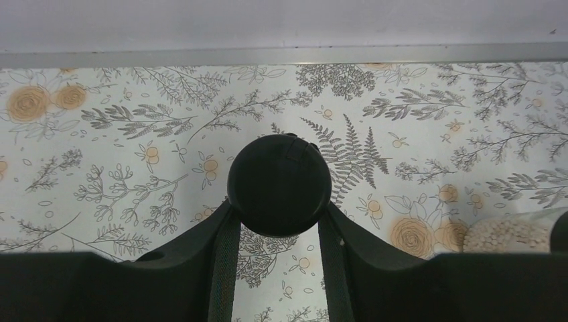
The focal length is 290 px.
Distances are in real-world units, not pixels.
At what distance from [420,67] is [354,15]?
0.092m

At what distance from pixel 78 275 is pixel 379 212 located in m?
0.256

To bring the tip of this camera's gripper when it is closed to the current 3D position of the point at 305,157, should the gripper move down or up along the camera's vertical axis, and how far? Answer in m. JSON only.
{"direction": "up", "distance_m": 0.021}

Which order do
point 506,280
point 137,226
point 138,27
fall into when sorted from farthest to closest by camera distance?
point 138,27 > point 137,226 > point 506,280

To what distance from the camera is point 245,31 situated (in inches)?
11.61

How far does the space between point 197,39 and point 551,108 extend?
0.376 m

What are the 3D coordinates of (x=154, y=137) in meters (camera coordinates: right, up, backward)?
(-0.126, 0.026, -0.276)

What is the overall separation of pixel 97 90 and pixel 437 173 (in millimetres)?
345

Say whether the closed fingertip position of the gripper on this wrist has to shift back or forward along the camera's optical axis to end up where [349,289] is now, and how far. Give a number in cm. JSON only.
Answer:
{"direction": "back", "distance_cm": 6.8}

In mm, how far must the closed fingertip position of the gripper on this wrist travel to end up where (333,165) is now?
134

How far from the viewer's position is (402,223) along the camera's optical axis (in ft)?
0.853

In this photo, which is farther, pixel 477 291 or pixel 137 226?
pixel 137 226

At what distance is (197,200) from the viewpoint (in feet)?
0.856

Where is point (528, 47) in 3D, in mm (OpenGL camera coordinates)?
(271, 130, -318)

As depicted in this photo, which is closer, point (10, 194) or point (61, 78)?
point (10, 194)

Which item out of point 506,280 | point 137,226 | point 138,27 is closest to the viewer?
point 506,280

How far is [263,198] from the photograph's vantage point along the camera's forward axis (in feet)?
0.353

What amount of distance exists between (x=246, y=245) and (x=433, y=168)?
0.625 ft

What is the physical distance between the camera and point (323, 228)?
128 millimetres

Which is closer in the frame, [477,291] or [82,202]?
[477,291]

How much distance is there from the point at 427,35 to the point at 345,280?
0.316 meters

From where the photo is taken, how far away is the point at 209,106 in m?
0.286

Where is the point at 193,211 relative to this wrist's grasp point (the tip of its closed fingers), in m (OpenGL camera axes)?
(-0.080, -0.024, -0.109)

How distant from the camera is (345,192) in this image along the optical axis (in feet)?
0.875

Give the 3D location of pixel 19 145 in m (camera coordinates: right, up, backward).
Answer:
(-0.253, 0.018, -0.270)

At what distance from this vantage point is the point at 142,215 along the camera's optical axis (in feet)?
0.840

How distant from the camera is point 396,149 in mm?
279
